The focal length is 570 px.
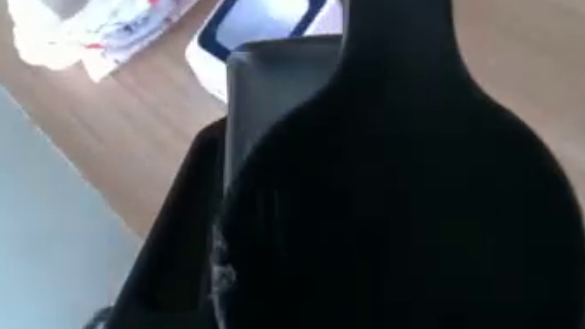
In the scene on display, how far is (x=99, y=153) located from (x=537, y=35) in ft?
1.285

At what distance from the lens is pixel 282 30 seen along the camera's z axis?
0.443 metres

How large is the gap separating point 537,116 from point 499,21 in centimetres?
9.4

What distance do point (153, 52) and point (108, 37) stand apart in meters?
0.046

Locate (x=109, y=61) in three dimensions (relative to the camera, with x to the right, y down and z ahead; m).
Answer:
(-0.179, -0.101, 0.547)

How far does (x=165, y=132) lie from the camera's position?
1.666 feet

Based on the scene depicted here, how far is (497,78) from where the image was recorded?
1.493 ft

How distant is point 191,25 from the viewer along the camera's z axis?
553 mm

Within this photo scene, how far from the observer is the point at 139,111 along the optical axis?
52.4 centimetres

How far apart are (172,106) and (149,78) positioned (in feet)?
0.143

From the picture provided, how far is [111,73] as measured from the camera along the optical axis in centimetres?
55.2

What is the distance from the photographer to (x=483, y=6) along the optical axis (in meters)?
0.486

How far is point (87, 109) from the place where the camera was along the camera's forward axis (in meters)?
0.540

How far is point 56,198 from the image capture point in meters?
1.416

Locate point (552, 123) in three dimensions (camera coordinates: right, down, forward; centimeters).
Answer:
(19.5, -3.1, 42.9)

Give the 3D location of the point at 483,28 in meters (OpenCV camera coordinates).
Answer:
(0.159, -0.113, 0.477)
